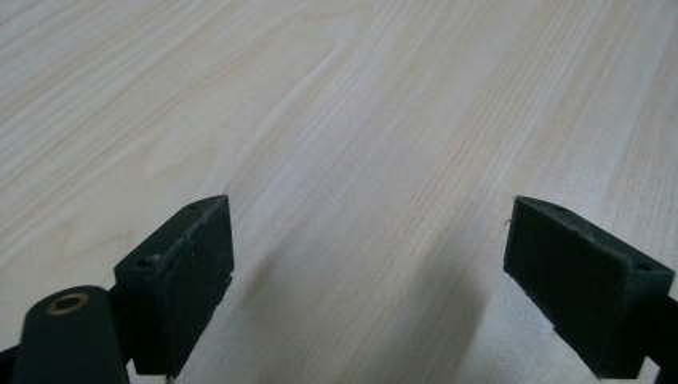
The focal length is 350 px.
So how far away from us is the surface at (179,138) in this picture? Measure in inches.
Around 5.4 inches.
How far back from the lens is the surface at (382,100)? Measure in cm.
Around 14.4 centimeters.
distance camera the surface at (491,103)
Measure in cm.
Around 14.4 centimeters.
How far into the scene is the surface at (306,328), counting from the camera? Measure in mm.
Around 108 millimeters.
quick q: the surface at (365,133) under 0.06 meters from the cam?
No.
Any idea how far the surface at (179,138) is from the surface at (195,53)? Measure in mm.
Around 46 millimeters.
